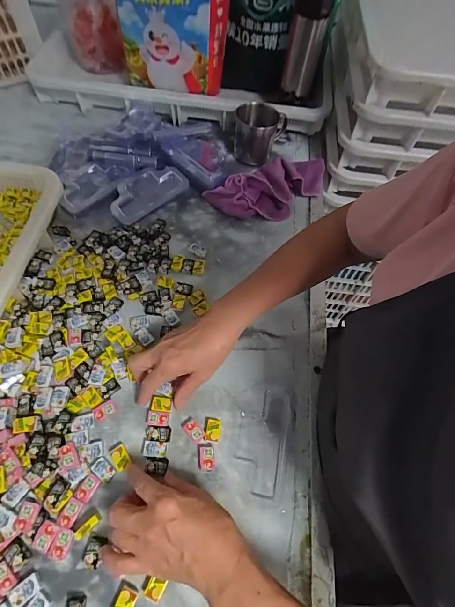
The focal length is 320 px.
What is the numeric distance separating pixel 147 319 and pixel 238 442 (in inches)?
8.19

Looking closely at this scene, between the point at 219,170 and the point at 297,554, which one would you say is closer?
the point at 297,554

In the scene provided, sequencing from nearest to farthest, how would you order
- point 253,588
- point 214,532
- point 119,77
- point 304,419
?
point 253,588 → point 214,532 → point 304,419 → point 119,77

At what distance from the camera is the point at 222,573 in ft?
0.881

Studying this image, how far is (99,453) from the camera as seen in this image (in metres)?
0.379

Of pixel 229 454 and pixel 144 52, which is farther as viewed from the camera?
pixel 144 52

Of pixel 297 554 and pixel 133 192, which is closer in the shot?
pixel 297 554

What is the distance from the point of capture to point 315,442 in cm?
40.4

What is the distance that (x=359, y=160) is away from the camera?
61.9 centimetres

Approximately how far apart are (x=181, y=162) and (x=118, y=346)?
0.382m

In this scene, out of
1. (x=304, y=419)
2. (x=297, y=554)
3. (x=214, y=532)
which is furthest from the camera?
(x=304, y=419)

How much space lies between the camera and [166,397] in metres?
0.410

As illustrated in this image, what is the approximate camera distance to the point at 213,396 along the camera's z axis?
0.425m

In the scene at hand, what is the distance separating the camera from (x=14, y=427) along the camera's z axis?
0.379 metres

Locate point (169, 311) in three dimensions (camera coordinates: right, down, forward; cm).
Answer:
(-8.5, 1.2, 47.5)

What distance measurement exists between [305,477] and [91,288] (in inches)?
15.41

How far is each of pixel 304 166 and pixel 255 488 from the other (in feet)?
1.874

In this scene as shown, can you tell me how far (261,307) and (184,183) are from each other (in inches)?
12.90

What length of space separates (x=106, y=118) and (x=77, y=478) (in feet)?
2.497

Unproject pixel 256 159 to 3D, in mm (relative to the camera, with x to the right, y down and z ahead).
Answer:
(59, -295, 664)

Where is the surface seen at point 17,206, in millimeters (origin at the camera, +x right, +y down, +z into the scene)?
(-344, -159, 529)

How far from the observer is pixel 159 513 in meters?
0.293

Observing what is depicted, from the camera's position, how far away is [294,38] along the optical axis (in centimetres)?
55.2
